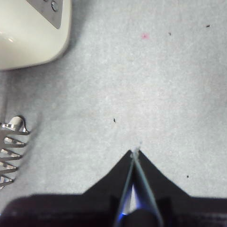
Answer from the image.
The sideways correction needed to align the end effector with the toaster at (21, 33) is 14 centimeters left.
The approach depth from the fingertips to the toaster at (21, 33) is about 16 centimeters.
